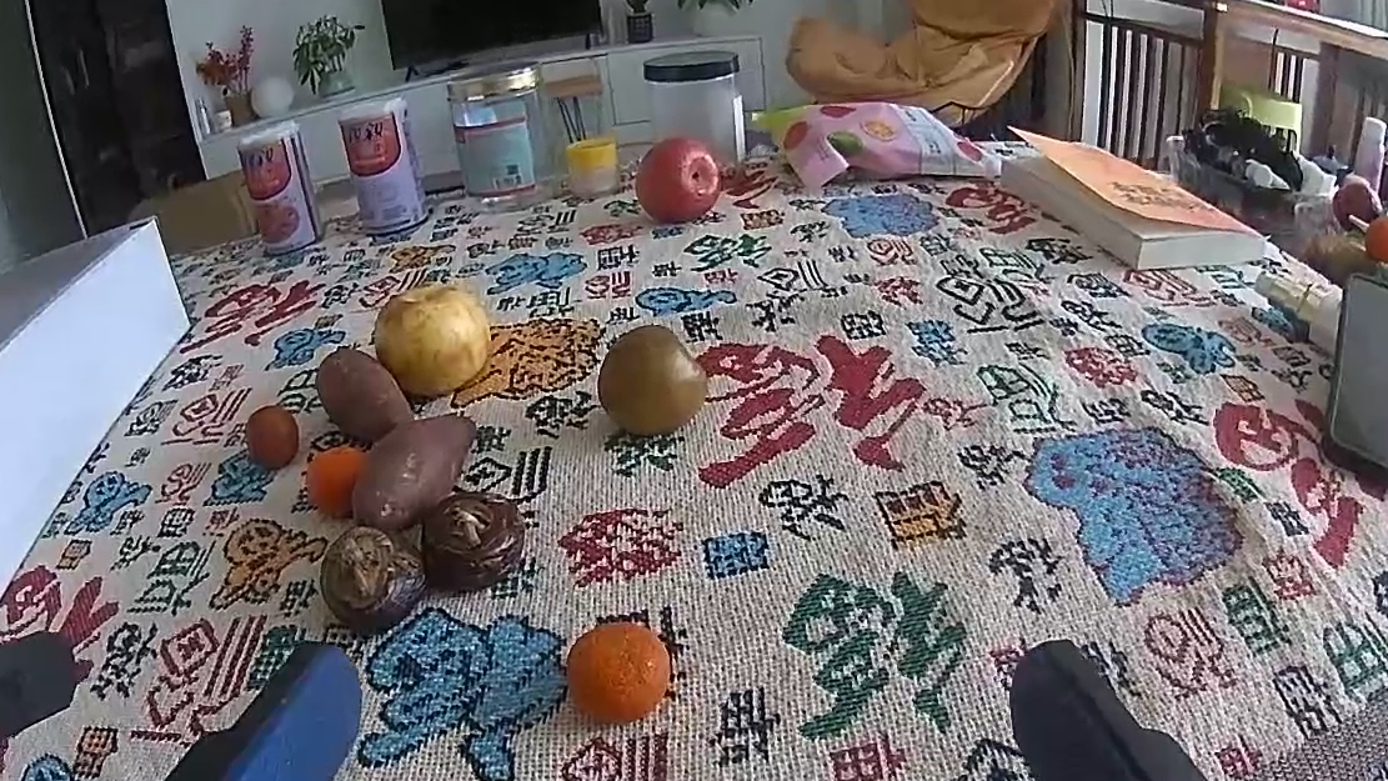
Prompt: In an upside-down mirrored copy of this picture, flipped only top to bottom, which half holds the book: right or left?
Response: Right

Prompt: Reading the picture like a line of English text, which of the book or the red apple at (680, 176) would you reach last?
Response: The book

